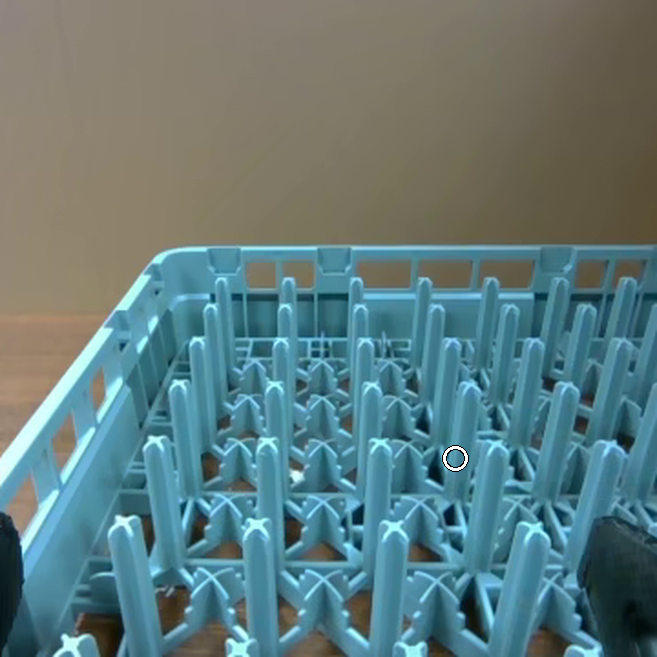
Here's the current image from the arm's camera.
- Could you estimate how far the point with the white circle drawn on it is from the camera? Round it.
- 0.35 m
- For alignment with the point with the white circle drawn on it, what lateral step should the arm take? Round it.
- right 0.09 m
